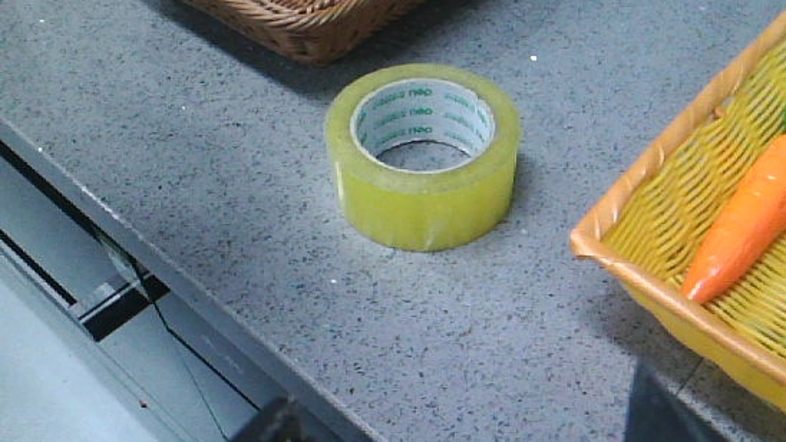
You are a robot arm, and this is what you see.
**Question:** Would you mind estimating how wide the tape is? Give it in inches.
**Answer:** 4.0 inches

**Question:** What's the distance to the tape from the camera position? Give it in inches.
**Answer:** 17.1 inches

**Question:** Determine the distance from the tape @ x=406, y=104 to the orange toy carrot @ x=785, y=180. Give it in inches.
**Answer:** 8.7 inches

